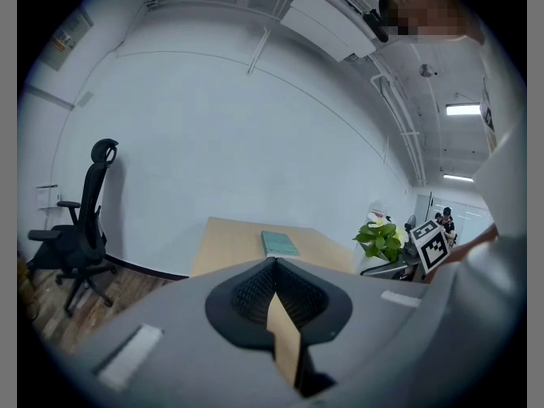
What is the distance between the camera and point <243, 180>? 0.91 m.
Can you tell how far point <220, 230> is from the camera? 0.65 m.
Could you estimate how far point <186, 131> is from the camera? 0.68 m.
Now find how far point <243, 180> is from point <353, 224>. 1.64 m.
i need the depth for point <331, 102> 1.06 m.
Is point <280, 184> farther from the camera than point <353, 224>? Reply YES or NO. NO.
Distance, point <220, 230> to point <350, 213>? 1.61 m.
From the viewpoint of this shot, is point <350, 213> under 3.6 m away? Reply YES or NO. YES.
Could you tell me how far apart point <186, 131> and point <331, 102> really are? 1.49 m.
